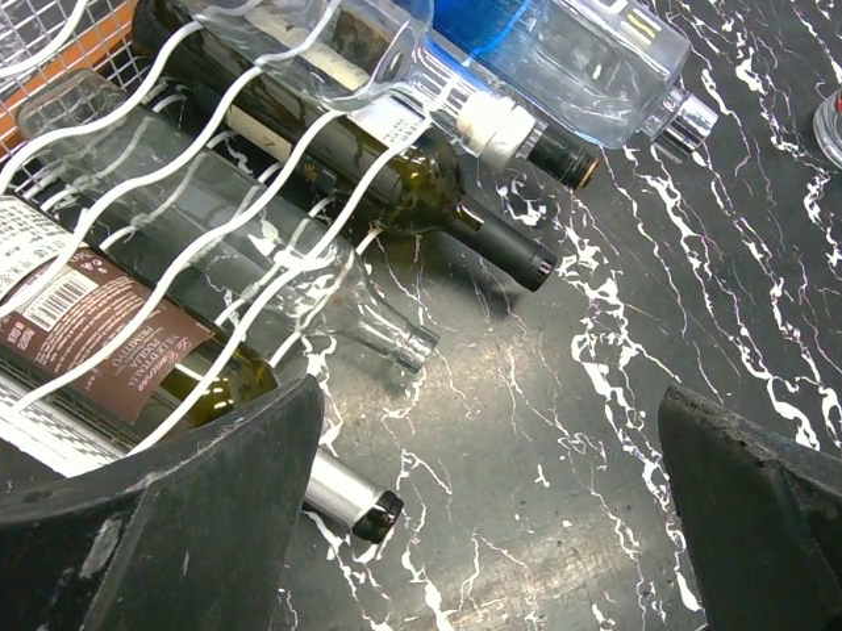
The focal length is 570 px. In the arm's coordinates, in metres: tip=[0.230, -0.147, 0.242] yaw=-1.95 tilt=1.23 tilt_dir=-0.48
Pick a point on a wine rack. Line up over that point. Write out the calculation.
Wine rack: pixel (19, 40)
Where the gripper would land: (386, 466)
Gap right in the picture ≈ -0.253 m
Gap up in the picture ≈ 0.257 m
Picture right, in the arm's axes = (cos(yaw), sin(yaw)) = (cos(-1.95), sin(-1.95)) = (-0.370, -0.929)
Picture up, in the arm's axes = (-sin(yaw), cos(yaw)) = (0.929, -0.370)
Move = gap right × picture right + gap up × picture up = -0.253 × (-0.370, -0.929) + 0.257 × (0.929, -0.370) = (0.332, 0.140) m
New position = tip + move = (0.230, -0.147) + (0.332, 0.140) = (0.562, -0.007) m
Length of the move = √(0.332² + 0.140²) = 0.360 m
Lined up before moving (within 0.02 m)? 0.360 ≥ 0.02, so no
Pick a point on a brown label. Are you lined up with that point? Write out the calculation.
Brown label: pixel (84, 308)
Where the gripper would land: (386, 466)
Gap right in the picture ≈ -0.153 m
Gap up in the picture ≈ 0.060 m
Picture right, in the arm's axes = (cos(yaw), sin(yaw)) = (cos(-1.95), sin(-1.95)) = (-0.370, -0.929)
Picture up, in the arm's axes = (-sin(yaw), cos(yaw)) = (0.929, -0.370)
Move = gap right × picture right + gap up × picture up = -0.153 × (-0.370, -0.929) + 0.060 × (0.929, -0.370) = (0.112, 0.120) m
New position = tip + move = (0.230, -0.147) + (0.112, 0.120) = (0.342, -0.027) m
Length of the move = √(0.112² + 0.120²) = 0.164 m
Lined up (within 0.02 m)? 0.164 ≥ 0.02, so no
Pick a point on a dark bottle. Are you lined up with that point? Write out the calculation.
Dark bottle: pixel (413, 203)
Where the gripper would land: (386, 466)
Gap right in the picture ≈ 0.001 m
Gap up in the picture ≈ 0.157 m
Picture right, in the arm's axes = (cos(yaw), sin(yaw)) = (cos(-1.95), sin(-1.95)) = (-0.370, -0.929)
Picture up, in the arm's axes = (-sin(yaw), cos(yaw)) = (0.929, -0.370)
Move = gap right × picture right + gap up × picture up = 0.001 × (-0.370, -0.929) + 0.157 × (0.929, -0.370) = (0.145, -0.059) m
New position = tip + move = (0.230, -0.147) + (0.145, -0.059) = (0.375, -0.206) m
Length of the move = √(0.145² + (-0.059)²) = 0.157 m
Lined up (within 0.02 m)? 0.157 ≥ 0.02, so no
